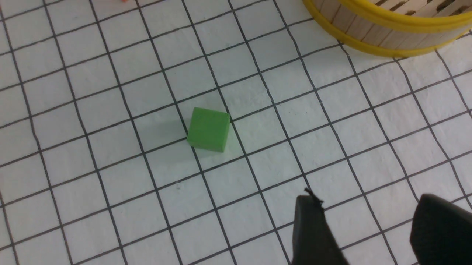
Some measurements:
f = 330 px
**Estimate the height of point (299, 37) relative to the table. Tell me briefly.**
It's 0.0 cm up.

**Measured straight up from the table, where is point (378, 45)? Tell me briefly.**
Its height is 1.9 cm.

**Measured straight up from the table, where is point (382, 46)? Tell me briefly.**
Its height is 1.7 cm.

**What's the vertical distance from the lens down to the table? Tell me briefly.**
It's 33.5 cm up.

